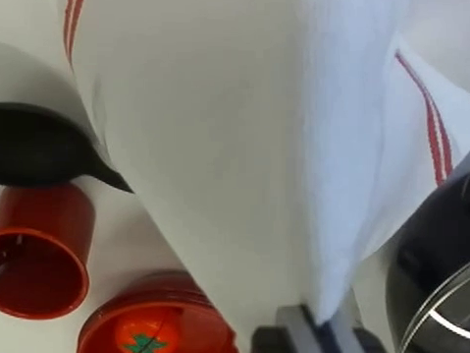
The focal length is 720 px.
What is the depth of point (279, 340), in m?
0.159
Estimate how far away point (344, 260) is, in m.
0.159
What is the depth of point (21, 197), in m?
0.548
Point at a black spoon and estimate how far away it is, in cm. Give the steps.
Location: (12, 144)
Opposite edges: (31, 186), (34, 105)
Size in pixels = sqrt((34 - 31)^2 + (186 - 105)^2) = 81 px
Actual size: about 6.1 cm
Distance from the camera = focal length * actual size / size in pixels = 720 * 6.1 / 81 = 54.2 cm
